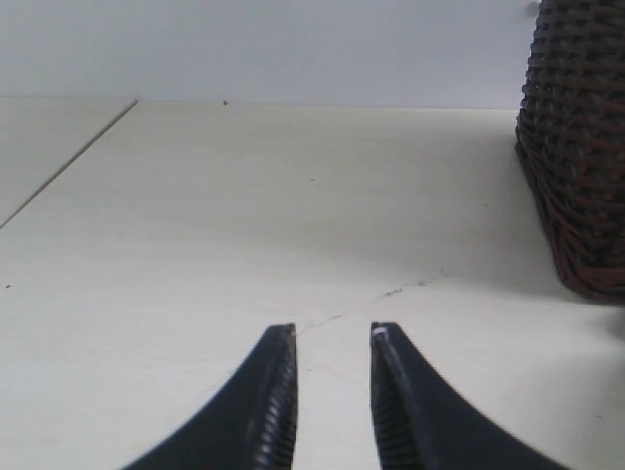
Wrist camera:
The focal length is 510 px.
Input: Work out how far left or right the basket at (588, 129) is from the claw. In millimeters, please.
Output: right: 175 mm
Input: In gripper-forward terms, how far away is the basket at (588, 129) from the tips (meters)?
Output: 0.247 m
